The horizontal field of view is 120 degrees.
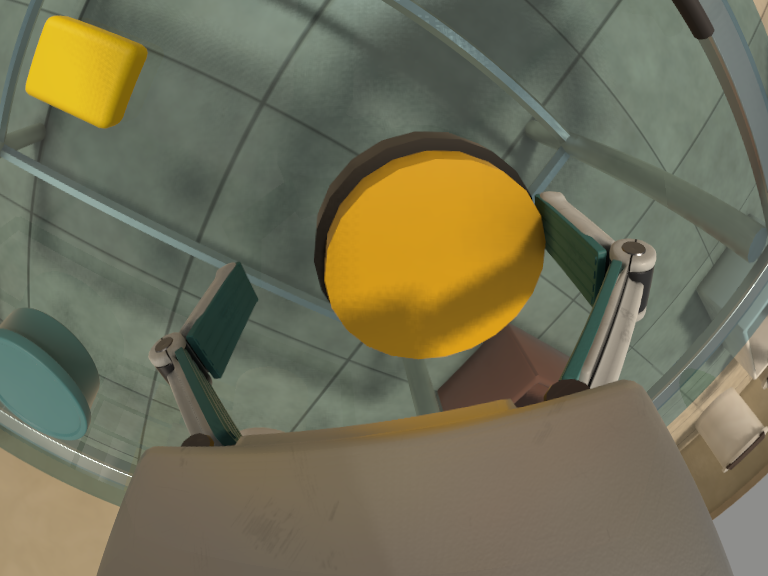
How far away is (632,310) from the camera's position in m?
0.090

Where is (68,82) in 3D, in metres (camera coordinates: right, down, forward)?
(-0.136, -0.089, 0.098)

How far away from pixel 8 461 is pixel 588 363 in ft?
7.793

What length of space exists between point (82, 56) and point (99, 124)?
3.3cm

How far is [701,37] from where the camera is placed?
0.384ft

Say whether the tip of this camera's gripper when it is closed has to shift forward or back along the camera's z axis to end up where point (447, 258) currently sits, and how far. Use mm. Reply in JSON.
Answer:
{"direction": "back", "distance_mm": 20}

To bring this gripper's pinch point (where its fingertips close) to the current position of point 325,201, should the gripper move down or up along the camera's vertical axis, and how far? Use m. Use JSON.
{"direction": "up", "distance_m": 0.019}

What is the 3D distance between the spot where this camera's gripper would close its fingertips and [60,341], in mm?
219

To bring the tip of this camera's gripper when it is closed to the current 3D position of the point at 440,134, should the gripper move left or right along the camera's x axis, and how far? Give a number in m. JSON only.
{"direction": "right", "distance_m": 0.023}

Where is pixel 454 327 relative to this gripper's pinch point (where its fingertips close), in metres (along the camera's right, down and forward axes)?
(0.032, 0.038, 0.002)

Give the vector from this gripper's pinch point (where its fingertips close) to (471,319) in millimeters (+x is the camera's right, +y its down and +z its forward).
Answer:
(41, 34, 1)

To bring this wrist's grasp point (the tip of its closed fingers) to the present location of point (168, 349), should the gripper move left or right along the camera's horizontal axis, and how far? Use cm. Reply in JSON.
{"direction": "left", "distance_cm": 8.2}

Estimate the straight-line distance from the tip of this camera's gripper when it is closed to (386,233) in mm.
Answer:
30

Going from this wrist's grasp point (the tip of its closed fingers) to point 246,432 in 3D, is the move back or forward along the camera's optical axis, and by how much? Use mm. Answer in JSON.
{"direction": "forward", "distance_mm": 74}

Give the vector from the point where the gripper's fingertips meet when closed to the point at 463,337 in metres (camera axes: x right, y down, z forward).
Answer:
(0.038, 0.044, 0.006)

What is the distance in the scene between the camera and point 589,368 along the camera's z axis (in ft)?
0.238

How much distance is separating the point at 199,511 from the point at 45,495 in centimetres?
221.2

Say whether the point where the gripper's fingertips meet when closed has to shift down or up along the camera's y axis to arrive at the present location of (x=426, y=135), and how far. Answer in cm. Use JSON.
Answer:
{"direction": "up", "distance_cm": 4.5}

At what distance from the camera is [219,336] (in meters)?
0.144

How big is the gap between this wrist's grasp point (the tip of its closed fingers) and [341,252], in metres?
0.034
